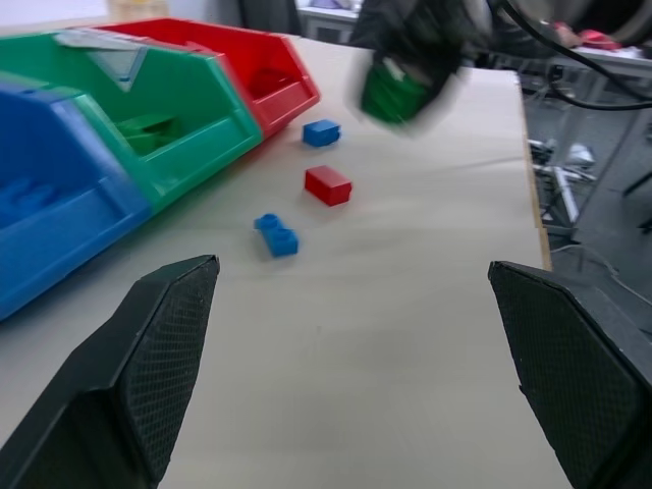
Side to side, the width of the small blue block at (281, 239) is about 1.5 cm.
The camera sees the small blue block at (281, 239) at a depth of 23.5 cm.
